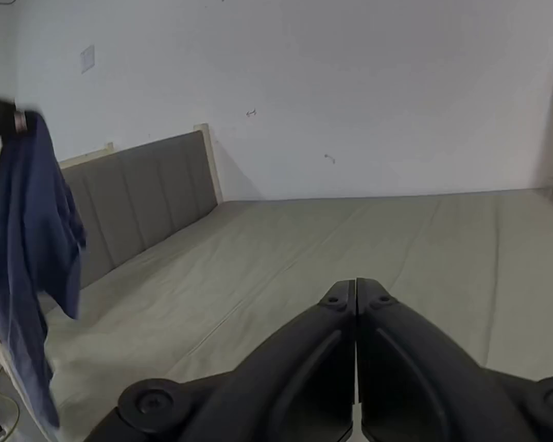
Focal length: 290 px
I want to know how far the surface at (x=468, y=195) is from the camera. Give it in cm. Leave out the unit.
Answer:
88.8
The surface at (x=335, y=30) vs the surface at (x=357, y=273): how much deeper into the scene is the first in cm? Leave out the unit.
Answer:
24.8
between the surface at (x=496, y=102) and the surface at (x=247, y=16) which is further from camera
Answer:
surface at (x=247, y=16)
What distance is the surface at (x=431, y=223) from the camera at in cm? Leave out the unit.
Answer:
78.4
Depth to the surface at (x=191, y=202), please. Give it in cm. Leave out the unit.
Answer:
126.2
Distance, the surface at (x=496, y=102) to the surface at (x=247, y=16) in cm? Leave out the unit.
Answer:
106.6
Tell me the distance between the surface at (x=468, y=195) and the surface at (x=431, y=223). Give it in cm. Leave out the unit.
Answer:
26.7
